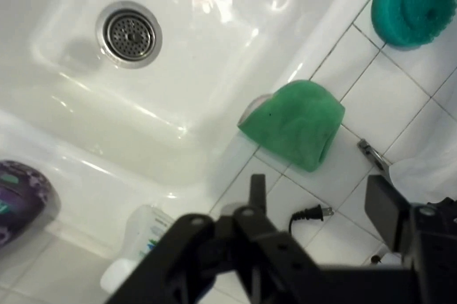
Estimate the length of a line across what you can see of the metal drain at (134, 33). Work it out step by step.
Real size ≈ 10.9 cm
Endpoints: (98, 38), (160, 31)
Size in the image = √((160 - 98)² + (38 - 31)²) = 62 px
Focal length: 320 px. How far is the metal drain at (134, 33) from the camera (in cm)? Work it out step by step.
Distance from the camera = focal length · real size / size in the image = 320 · 10.9 / 62 = 56.3 cm
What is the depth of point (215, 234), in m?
0.119
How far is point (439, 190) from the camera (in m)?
0.531
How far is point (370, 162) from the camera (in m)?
0.502
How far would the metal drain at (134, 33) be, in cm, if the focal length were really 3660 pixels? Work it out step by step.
Distance from the camera = focal length · real size / size in the image = 3660 · 10.9 / 62 = 643.5 cm
